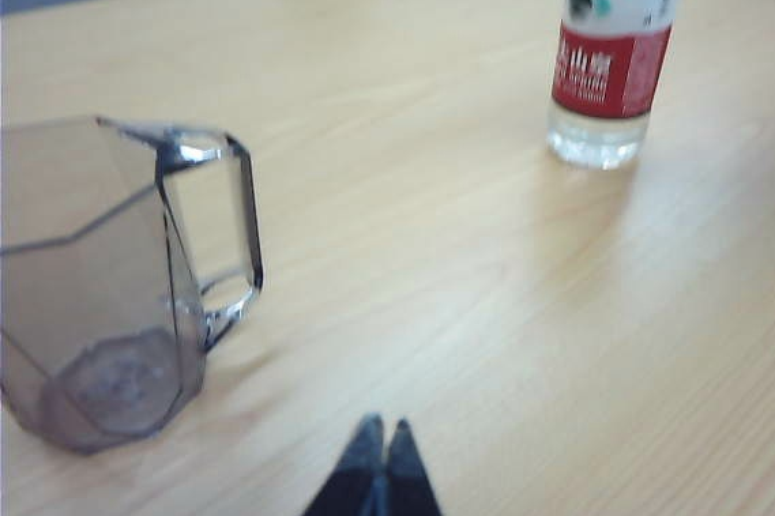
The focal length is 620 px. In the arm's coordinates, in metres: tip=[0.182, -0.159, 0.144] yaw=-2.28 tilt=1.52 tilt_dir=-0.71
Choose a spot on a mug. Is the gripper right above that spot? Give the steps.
Mug: pixel (116, 277)
Where the gripper would land: below the image
Gap right in the image ≈ -0.092 m
Gap up in the image ≈ 0.084 m
Image right, in the arm's axes = (cos(yaw), sin(yaw)) = (cos(-2.28), sin(-2.28)) = (-0.651, -0.759)
Image up, in the arm's axes = (-sin(yaw), cos(yaw)) = (0.759, -0.651)
Move = gap right × image right + gap up × image up = -0.092 × (-0.651, -0.759) + 0.084 × (0.759, -0.651) = (0.124, 0.015) m
New position = tip + move = (0.182, -0.159) + (0.124, 0.015) = (0.306, -0.144) m
Distance to move = √(0.124² + 0.015²) = 0.125 m
Lined up (within 0.02 m)? 0.125 ≥ 0.02, so no
